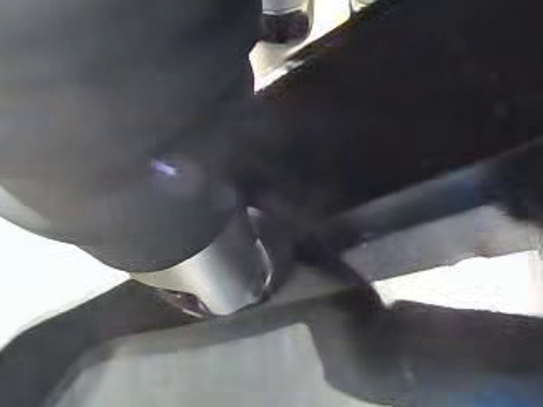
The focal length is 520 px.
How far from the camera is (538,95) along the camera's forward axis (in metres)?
0.075

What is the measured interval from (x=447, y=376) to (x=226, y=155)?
0.054m

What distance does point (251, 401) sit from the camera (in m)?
0.121

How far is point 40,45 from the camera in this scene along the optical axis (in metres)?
0.054

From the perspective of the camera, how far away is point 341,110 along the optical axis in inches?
3.69

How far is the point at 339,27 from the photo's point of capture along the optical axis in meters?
0.089

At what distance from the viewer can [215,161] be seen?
0.078m

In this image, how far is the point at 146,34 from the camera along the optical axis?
0.059 meters

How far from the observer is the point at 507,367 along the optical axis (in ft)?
0.270

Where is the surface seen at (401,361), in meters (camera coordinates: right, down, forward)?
(0.025, 0.030, 0.097)

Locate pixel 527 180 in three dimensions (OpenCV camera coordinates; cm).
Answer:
(4.2, -0.4, 8.2)

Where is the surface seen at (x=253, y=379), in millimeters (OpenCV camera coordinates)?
(-4, 42, 125)

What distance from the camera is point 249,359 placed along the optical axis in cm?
12.8
